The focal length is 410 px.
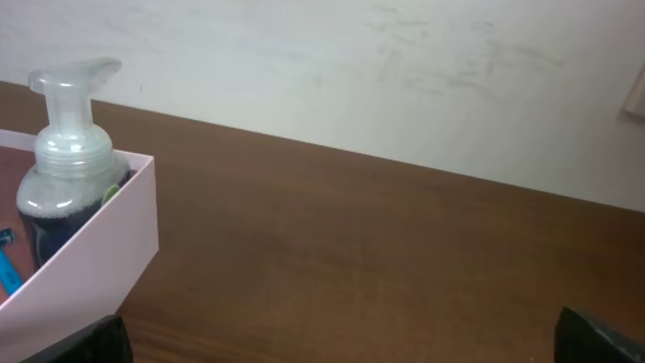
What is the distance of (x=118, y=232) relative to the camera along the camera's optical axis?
0.283 meters

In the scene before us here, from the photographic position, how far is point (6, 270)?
0.988 ft

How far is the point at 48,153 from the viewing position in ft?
0.809

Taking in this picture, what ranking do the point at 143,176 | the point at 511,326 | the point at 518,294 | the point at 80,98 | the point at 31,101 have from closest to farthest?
1. the point at 80,98
2. the point at 143,176
3. the point at 511,326
4. the point at 518,294
5. the point at 31,101

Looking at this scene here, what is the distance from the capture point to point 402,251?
1.407 ft

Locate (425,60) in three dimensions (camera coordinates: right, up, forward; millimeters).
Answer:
(141, 167, 565)

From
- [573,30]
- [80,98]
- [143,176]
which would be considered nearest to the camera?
[80,98]

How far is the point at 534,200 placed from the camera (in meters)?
0.587

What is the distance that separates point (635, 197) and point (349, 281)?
0.513m

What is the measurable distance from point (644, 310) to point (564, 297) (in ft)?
0.276

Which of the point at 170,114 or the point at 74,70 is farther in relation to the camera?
the point at 170,114

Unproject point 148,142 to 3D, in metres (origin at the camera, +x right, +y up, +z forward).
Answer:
(-0.233, 0.053, 0.555)

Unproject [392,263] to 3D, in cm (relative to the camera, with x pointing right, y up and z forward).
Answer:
(6.9, -8.2, 40.6)

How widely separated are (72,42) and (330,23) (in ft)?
1.276

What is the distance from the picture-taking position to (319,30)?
1.859 feet

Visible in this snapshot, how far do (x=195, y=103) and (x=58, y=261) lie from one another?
45.3 centimetres

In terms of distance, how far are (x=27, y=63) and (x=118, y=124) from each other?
8.18 inches

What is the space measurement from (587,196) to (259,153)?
1.640 feet

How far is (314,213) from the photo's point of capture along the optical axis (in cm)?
46.7

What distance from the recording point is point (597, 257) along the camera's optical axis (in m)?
0.479

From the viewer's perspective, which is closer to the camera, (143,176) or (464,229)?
(143,176)

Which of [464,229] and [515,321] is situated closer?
[515,321]

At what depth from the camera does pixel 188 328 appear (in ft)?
0.985
